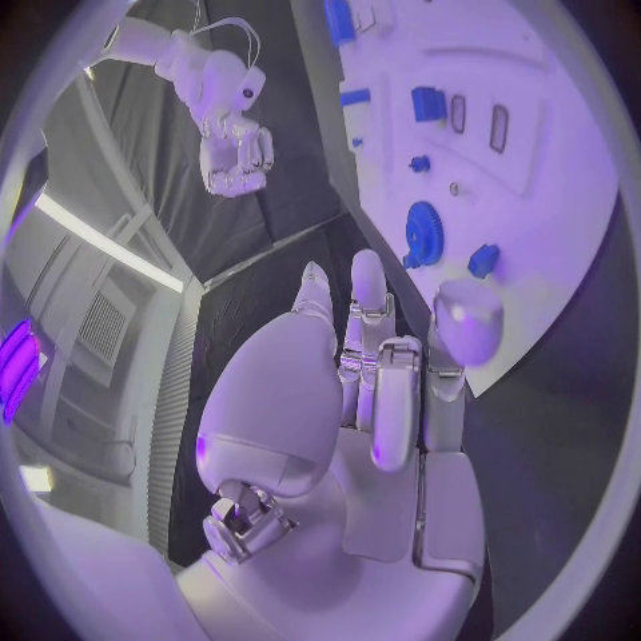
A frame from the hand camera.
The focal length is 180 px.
depth from camera for the spot @ <423, 237>
0.169 m.
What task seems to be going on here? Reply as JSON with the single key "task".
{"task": "handling or assembling small blue parts on a white board"}
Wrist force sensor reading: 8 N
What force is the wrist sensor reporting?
8 N
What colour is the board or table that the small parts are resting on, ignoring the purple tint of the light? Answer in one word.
White
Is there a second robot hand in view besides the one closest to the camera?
Yes, there is.
